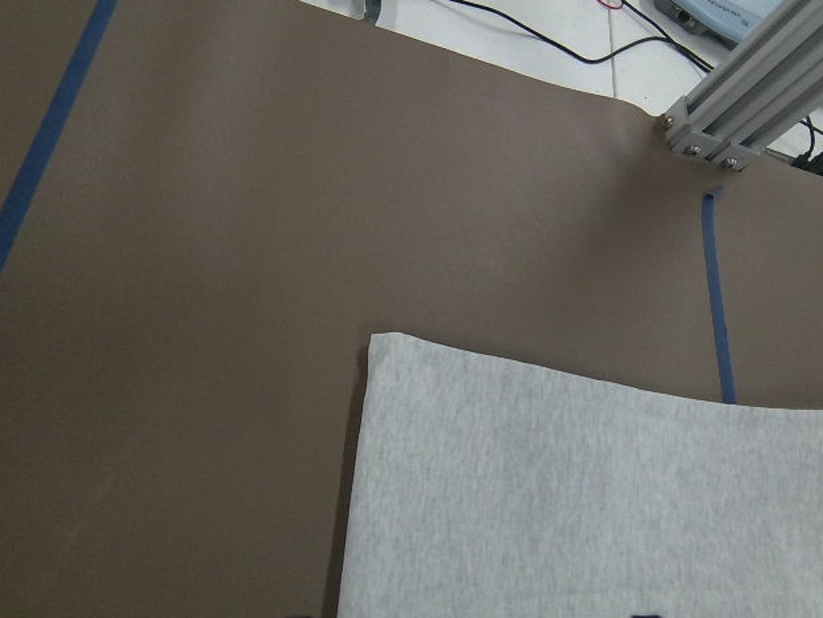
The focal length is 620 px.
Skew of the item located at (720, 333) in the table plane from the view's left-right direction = 83 deg
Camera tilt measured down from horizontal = 62 deg
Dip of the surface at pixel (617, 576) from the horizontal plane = 1 deg
